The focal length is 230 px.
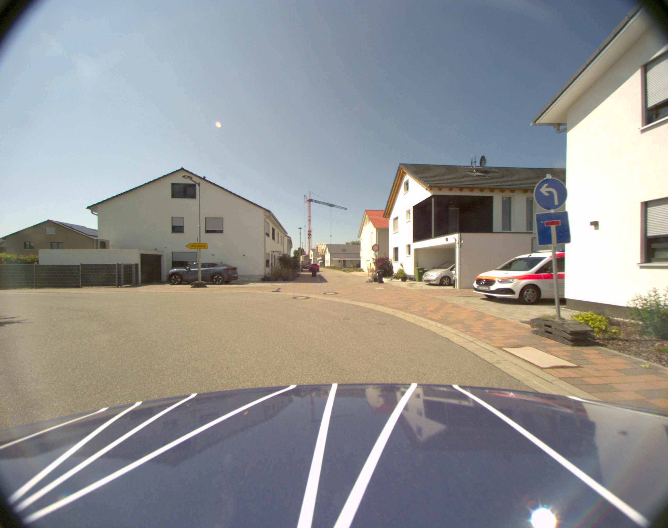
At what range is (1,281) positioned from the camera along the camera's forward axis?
1407 centimetres

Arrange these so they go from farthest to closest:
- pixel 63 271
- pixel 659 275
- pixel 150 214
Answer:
pixel 150 214 > pixel 63 271 > pixel 659 275

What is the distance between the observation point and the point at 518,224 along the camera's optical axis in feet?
51.7

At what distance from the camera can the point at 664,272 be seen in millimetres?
4742

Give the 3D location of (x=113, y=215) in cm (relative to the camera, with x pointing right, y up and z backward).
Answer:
(-1760, 402, -1859)

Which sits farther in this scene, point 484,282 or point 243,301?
point 243,301

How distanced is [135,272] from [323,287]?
12.8 meters

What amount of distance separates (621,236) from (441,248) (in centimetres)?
1128

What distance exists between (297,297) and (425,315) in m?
6.25

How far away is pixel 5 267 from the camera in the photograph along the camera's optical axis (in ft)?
46.1

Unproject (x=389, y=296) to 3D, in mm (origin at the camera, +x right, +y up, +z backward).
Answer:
(2496, -1366, -10734)

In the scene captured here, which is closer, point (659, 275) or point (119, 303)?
point (659, 275)

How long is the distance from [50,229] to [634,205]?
69.5 m

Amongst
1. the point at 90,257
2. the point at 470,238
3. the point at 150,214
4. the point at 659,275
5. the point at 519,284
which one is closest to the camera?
the point at 659,275

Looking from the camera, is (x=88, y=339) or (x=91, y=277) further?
(x=91, y=277)

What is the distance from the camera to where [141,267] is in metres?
16.7

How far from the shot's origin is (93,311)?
337 inches

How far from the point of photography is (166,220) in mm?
19011

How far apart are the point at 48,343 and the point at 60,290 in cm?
1288

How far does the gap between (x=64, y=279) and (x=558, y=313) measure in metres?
24.1

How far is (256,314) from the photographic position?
7822 mm

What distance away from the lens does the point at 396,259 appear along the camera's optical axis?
22.9 meters

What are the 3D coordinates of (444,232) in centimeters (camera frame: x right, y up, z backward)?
(869, 269, -1861)
